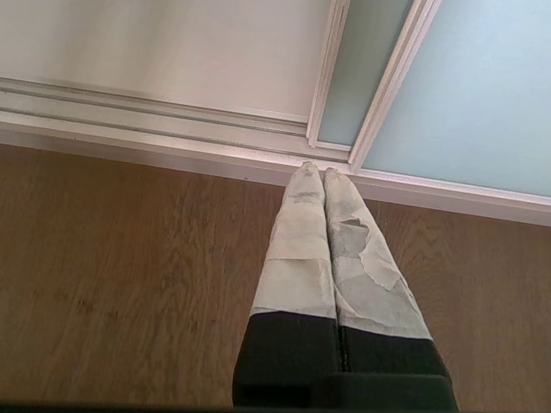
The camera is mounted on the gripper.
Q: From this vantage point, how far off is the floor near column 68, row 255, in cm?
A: 69.9
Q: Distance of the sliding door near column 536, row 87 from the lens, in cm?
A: 45.8
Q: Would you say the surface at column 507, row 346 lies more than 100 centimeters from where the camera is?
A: no
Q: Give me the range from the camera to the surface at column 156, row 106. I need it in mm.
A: 736
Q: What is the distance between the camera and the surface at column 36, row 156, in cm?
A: 76.5
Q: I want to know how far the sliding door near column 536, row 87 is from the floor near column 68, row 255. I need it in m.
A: 0.741
